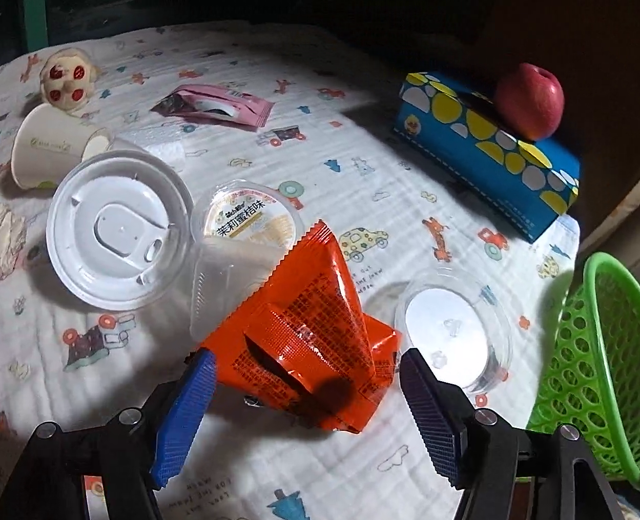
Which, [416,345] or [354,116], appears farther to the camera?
[354,116]

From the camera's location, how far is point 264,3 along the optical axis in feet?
1.75

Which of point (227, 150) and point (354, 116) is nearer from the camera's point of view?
point (227, 150)

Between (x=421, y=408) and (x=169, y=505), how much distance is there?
132 mm

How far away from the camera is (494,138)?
266 mm

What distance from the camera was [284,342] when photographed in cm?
12.2

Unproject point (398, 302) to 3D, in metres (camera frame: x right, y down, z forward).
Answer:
(0.055, 0.029, 0.215)

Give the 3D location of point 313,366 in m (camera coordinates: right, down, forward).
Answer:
(-0.002, 0.043, 0.123)

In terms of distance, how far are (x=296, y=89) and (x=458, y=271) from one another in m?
0.31

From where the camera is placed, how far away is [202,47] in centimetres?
43.7

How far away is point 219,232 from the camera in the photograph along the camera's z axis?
187 mm

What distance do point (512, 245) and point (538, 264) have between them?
3.9 centimetres

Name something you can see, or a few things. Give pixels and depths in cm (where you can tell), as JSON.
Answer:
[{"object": "jelly cup", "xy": [250, 222], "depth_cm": 18.9}, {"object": "pink packet", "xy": [214, 107], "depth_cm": 27.6}, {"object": "orange snack wrapper", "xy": [306, 329], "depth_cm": 12.3}, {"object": "basket", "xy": [603, 371]}, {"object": "clear round lid", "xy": [454, 329]}, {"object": "white cup lid", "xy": [117, 232], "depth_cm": 16.2}]

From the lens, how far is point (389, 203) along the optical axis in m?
0.28

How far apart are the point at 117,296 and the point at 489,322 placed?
0.27m

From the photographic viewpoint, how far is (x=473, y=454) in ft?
0.20

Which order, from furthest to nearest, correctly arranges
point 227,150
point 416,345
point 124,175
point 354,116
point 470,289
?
point 354,116 > point 227,150 > point 470,289 > point 416,345 > point 124,175

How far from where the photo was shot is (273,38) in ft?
1.66
